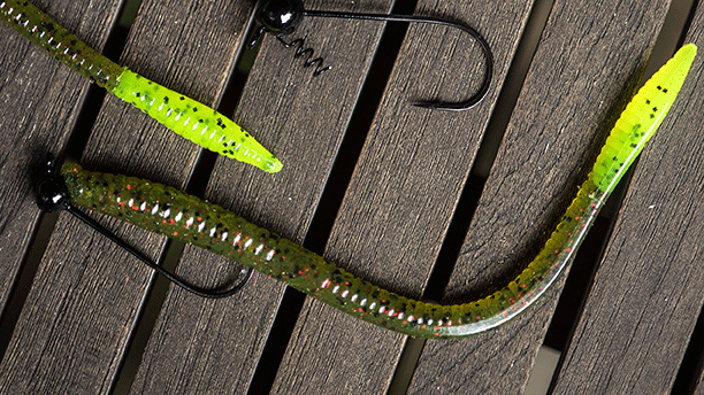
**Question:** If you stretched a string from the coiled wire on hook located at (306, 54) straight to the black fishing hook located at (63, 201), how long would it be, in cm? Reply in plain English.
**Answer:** The distance separating the coiled wire on hook located at (306, 54) and the black fishing hook located at (63, 201) is roughly 5.8cm.

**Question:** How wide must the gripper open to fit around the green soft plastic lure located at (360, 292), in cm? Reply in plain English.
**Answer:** The green soft plastic lure located at (360, 292) is roughly 0.8cm across.

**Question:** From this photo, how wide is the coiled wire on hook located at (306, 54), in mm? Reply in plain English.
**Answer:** The real width of the coiled wire on hook located at (306, 54) is roughly 4mm.

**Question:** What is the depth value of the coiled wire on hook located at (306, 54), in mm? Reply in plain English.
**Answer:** From the viewpoint of this photo, the coiled wire on hook located at (306, 54) is 121mm away.

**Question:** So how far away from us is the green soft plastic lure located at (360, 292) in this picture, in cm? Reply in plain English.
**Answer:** From the lens, the green soft plastic lure located at (360, 292) is about 11.6cm away.

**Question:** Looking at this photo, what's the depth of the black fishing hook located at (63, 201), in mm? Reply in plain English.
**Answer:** Looking through the camera, the black fishing hook located at (63, 201) is about 111mm away.

